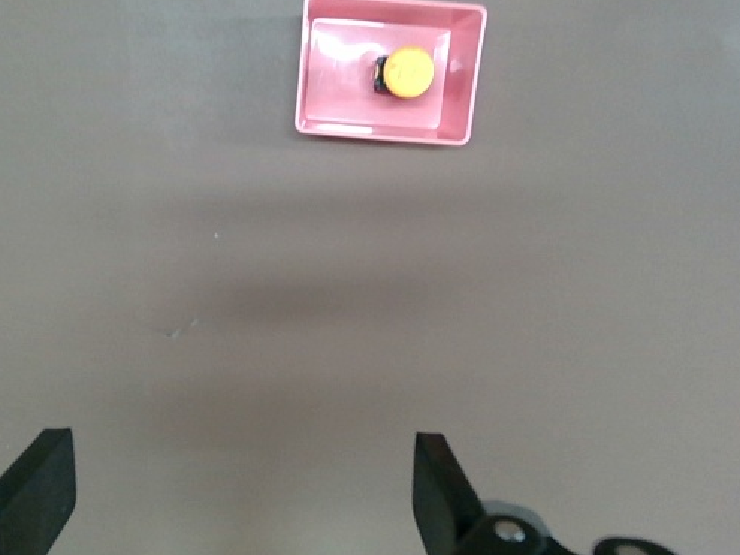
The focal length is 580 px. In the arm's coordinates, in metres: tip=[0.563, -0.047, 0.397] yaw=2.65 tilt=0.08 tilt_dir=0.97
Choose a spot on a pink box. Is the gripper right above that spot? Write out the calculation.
Pink box: pixel (320, 86)
Where the gripper would land: (275, 218)
Offset right in the picture ≈ 0.043 m
Offset up in the picture ≈ 0.123 m
Picture right, in the arm's axes = (cos(yaw), sin(yaw)) = (cos(2.65), sin(2.65)) = (-0.882, 0.472)
Picture up, in the arm's axes = (-sin(yaw), cos(yaw)) = (-0.472, -0.882)
Move = offset right × picture right + offset up × picture up = 0.043 × (-0.882, 0.472) + 0.123 × (-0.472, -0.882) = (-0.096, -0.088) m
Goal = tip + move = (0.563, -0.047) + (-0.096, -0.088) = (0.467, -0.135) m
Distance to move = √((-0.096)² + (-0.088)²) = 0.130 m
Lined up (within 0.02 m)? 0.130 ≥ 0.02, so no
